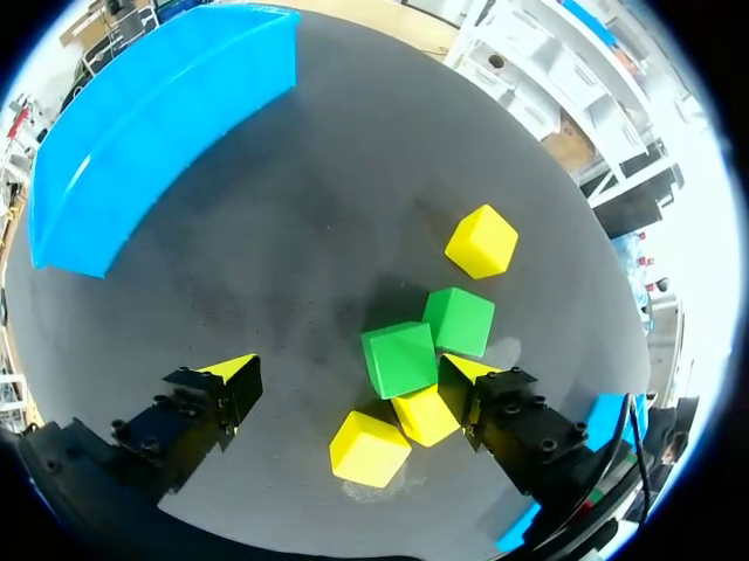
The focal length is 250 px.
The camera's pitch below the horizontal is 76 deg.
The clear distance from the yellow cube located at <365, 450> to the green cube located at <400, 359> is 17mm.
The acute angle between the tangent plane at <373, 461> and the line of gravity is 89 deg.
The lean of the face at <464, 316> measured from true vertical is 89 deg.
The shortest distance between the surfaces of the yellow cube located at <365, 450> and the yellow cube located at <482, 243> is 97mm.
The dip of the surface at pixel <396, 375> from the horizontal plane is 1 deg.
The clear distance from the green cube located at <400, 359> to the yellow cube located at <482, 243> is 48mm.
